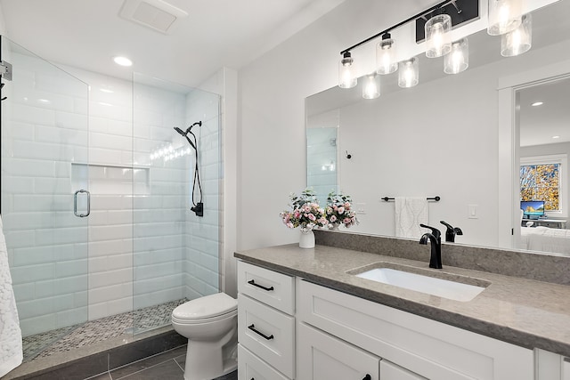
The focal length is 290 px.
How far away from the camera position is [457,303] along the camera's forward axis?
33.7 inches

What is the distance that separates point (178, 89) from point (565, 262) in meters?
2.75

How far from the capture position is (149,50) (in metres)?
2.42

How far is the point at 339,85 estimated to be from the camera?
71.3 inches

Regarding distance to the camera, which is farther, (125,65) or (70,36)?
(125,65)

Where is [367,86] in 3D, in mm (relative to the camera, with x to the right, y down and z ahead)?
(487, -611, 1706)

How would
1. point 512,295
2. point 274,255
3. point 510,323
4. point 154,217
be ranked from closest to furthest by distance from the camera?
1. point 510,323
2. point 512,295
3. point 274,255
4. point 154,217

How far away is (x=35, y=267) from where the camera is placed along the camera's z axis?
7.27 feet

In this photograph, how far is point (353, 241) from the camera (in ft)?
5.75

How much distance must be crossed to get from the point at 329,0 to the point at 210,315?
217 centimetres

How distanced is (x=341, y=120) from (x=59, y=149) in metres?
2.28

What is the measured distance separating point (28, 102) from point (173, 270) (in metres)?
1.76

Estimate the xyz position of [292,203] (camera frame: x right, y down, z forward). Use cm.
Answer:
(5, 10, 209)

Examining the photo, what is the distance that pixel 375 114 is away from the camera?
1.69 metres

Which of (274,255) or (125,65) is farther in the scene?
(125,65)

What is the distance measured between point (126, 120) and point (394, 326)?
311 cm

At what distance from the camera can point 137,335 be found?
2285 millimetres

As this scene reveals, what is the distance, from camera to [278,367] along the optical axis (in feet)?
4.50

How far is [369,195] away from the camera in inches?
67.1

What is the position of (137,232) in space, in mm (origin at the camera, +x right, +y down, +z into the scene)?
(-1269, 368, 2486)

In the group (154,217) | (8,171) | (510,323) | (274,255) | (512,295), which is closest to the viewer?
(510,323)

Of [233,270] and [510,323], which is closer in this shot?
[510,323]

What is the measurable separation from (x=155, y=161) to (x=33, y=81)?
1.01m
